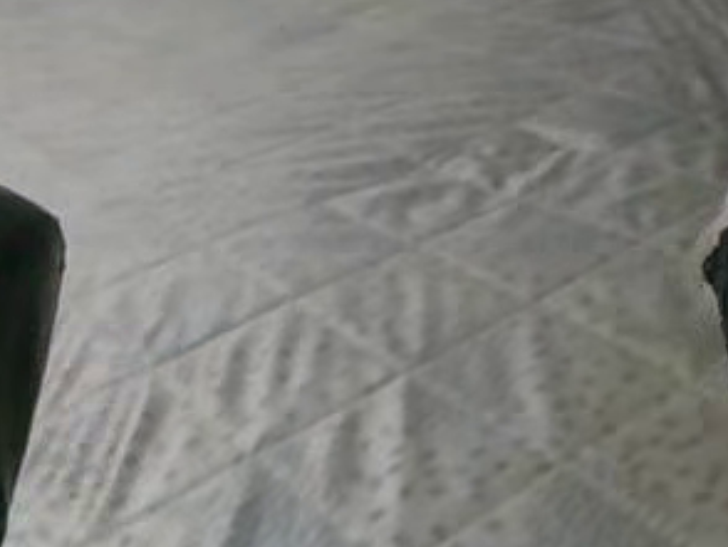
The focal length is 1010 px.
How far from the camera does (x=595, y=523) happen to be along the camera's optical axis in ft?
1.49

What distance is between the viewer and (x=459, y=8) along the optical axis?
1049 millimetres

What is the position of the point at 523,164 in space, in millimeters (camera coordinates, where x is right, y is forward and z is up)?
(119, 749, 82)

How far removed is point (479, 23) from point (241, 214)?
0.42 m

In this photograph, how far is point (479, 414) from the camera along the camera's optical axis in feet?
1.71

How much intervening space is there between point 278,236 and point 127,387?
171 mm

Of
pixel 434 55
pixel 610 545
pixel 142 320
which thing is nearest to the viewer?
pixel 610 545

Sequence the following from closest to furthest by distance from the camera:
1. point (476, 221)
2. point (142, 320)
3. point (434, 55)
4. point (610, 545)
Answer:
point (610, 545) < point (142, 320) < point (476, 221) < point (434, 55)

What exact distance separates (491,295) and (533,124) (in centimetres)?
24.5

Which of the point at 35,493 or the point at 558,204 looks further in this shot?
the point at 558,204

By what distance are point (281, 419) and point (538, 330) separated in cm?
15.7

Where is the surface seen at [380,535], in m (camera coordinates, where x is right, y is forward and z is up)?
(0.007, 0.457, -0.116)

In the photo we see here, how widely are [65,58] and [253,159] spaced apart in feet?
1.20

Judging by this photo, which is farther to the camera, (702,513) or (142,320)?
(142,320)

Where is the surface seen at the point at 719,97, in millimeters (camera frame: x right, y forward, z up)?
(287, 816, 143)

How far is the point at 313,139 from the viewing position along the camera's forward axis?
0.81m

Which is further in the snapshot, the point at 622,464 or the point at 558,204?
the point at 558,204

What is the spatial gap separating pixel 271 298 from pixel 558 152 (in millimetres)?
269

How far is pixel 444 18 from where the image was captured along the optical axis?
1026 mm

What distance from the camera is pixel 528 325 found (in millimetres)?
581

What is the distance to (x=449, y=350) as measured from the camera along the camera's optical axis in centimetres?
56.7

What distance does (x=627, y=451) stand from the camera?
0.49m

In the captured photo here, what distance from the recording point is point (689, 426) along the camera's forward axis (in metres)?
0.50
